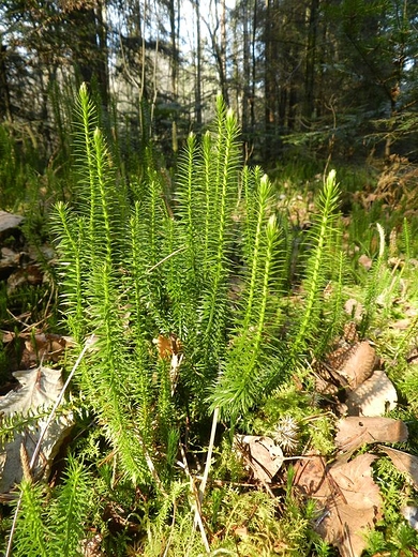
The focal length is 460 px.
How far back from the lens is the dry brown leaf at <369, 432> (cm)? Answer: 24.9
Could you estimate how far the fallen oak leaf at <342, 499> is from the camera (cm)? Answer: 22.9
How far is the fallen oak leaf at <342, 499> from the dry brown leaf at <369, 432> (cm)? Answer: 3.9
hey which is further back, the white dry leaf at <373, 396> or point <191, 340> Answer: white dry leaf at <373, 396>
